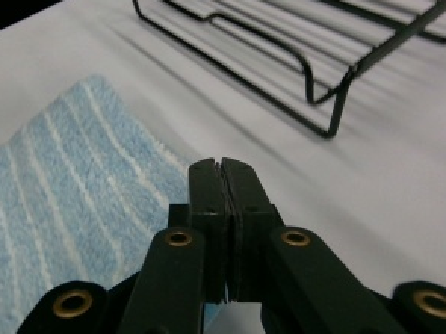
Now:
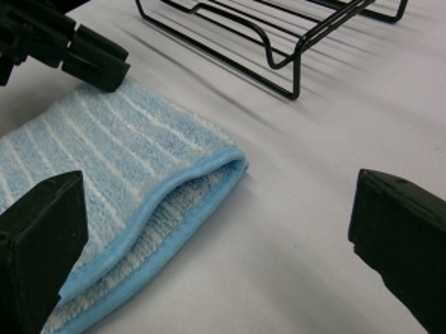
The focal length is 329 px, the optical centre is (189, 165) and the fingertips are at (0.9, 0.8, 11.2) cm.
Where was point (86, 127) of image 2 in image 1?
[54, 175]
